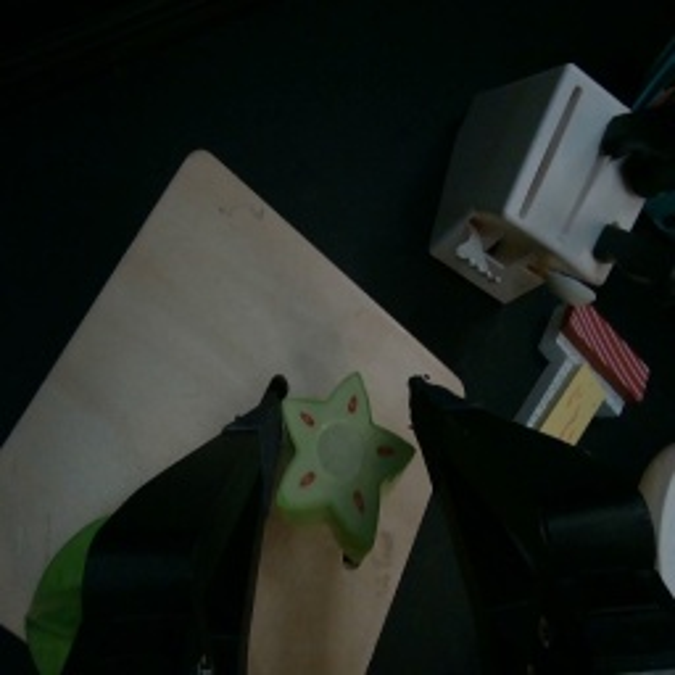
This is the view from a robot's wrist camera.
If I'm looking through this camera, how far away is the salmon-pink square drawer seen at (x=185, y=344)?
Around 169 mm.
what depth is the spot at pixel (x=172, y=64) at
Around 269 mm.
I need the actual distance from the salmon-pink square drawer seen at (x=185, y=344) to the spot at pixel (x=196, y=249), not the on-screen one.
Around 31 mm.
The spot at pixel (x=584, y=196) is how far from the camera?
Around 216 mm.
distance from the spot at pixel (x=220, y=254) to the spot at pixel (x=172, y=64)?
Around 153 mm.
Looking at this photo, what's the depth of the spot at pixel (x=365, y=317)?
Around 188 mm.
